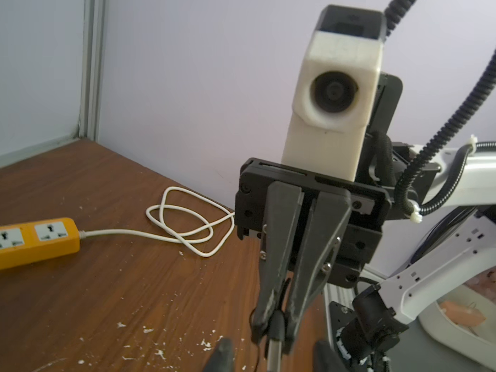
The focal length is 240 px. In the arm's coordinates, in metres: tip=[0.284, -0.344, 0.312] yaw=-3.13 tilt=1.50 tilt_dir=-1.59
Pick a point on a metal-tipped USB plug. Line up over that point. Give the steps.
Metal-tipped USB plug: at (274, 362)
Going straight down, the gripper lands at: (270, 343)
Error right in the image: about 0.002 m
Error up in the image: about -0.007 m
Image right, in the arm's axes = (cos(yaw), sin(yaw)) = (cos(-3.13), sin(-3.13)) = (-1.000, -0.012)
Image up, in the arm's axes = (-sin(yaw), cos(yaw)) = (0.012, -1.000)
Move = error right * image right + error up * image up = 0.002 * (-1.000, -0.012) + (-0.007) * (0.012, -1.000) = (-0.002, 0.007) m
Target = tip + move = (0.284, -0.344) + (-0.002, 0.007) = (0.282, -0.337) m
Distance to move = sqrt((-0.002)^2 + 0.007^2) = 0.007 m
Lined up already (within 0.02 m)? 0.007 < 0.02, so yes
